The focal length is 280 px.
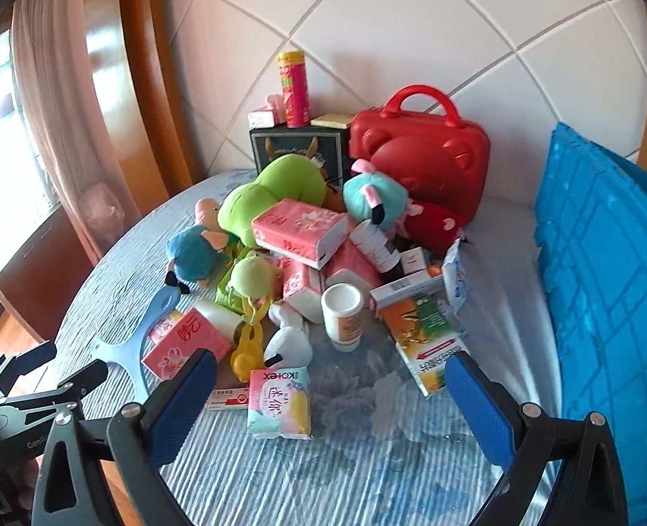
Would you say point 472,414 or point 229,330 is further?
point 229,330

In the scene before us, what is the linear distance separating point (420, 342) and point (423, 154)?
0.346m

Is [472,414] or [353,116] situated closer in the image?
[472,414]

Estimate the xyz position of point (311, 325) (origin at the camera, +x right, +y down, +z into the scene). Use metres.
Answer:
(-0.019, 0.098, 0.431)

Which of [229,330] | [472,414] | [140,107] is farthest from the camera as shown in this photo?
[140,107]

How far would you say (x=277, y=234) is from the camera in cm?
38.2

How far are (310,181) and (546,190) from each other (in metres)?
0.451

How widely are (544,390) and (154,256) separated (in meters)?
0.858

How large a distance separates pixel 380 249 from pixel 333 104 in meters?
0.510

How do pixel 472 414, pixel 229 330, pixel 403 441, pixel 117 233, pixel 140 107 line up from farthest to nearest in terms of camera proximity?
pixel 117 233
pixel 140 107
pixel 229 330
pixel 403 441
pixel 472 414

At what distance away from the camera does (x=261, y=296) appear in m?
0.410

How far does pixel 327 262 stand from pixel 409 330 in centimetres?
16.2

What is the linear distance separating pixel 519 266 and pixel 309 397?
48.1cm

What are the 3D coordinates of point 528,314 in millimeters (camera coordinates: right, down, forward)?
(361, 88, 382)

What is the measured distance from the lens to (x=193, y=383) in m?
0.087

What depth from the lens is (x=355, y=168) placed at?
427mm

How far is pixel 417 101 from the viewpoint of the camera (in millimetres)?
601

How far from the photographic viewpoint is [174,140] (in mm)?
814

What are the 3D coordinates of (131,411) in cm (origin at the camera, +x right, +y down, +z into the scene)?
(-6.1, 4.6, 6.2)

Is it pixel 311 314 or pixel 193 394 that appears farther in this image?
pixel 311 314

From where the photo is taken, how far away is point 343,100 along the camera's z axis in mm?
669

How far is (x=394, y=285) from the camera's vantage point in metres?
0.399

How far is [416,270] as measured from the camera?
421mm
